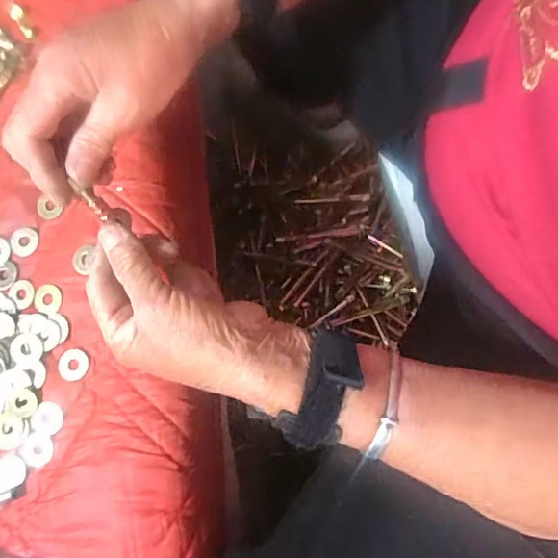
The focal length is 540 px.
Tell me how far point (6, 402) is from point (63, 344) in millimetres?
55

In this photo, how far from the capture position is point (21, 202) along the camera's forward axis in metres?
0.41

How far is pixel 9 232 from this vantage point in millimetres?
408

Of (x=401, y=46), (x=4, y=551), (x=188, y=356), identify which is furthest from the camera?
(x=401, y=46)

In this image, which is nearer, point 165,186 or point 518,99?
point 518,99

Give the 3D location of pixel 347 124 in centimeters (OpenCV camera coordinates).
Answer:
(9.8, -23.0, 79.4)

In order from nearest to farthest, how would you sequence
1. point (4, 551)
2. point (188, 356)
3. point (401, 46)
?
point (188, 356) < point (4, 551) < point (401, 46)

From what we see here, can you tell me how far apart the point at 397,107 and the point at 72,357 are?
0.60 m

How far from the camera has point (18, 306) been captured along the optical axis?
398mm

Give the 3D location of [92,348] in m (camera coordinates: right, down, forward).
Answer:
(-0.135, 0.049, 0.386)

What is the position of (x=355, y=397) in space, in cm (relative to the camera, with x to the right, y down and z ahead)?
(3.9, 6.2, 29.3)

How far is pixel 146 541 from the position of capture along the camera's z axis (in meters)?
0.35

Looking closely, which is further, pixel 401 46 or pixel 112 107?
pixel 401 46

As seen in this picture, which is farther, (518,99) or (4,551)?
(4,551)

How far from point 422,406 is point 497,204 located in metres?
0.13

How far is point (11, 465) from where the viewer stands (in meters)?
0.37

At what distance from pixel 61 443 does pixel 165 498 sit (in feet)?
0.27

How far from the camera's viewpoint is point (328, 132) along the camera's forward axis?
797mm

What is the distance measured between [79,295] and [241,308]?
0.482 ft

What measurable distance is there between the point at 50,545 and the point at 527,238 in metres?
0.36

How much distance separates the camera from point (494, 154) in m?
0.33

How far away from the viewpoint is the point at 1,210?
16.09 inches

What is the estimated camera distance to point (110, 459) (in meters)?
0.37
